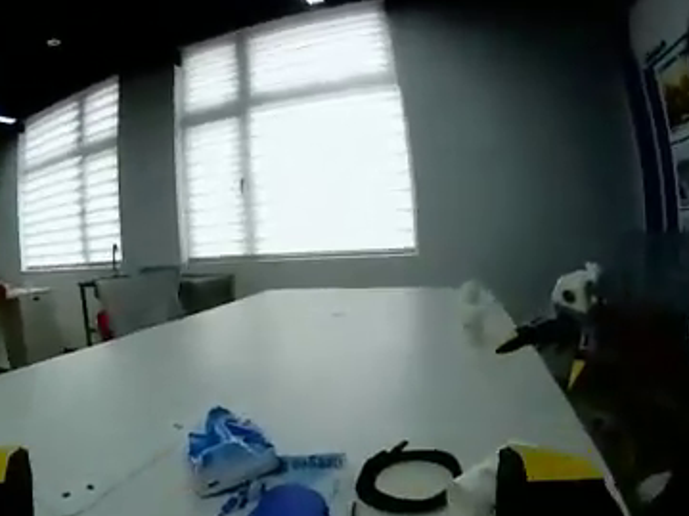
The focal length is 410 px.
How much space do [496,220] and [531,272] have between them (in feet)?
1.247

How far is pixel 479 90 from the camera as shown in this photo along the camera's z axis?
2.322 m

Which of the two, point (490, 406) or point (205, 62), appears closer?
point (490, 406)

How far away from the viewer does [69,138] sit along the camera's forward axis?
324.8cm

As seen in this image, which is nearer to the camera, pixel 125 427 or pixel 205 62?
pixel 125 427

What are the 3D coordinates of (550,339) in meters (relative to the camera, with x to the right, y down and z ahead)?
(0.346, 0.129, 0.601)

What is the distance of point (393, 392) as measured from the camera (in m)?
0.694

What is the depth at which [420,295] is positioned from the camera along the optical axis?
1.753m

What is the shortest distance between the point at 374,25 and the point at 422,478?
9.166ft

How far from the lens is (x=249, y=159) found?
2804 millimetres

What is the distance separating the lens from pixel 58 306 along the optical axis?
3301 millimetres

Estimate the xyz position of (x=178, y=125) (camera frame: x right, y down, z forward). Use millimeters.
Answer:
(-1286, -1076, 2912)

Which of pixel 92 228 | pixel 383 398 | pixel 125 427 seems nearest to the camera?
pixel 125 427

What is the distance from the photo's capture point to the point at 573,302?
0.553 meters

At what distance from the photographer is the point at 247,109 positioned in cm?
278.0

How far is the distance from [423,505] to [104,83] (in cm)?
409.3

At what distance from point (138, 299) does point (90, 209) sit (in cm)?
222.4

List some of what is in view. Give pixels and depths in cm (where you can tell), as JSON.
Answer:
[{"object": "crumpled blue wrapper", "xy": [226, 448], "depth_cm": 39.3}, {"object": "coiled black cable", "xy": [408, 476]}]
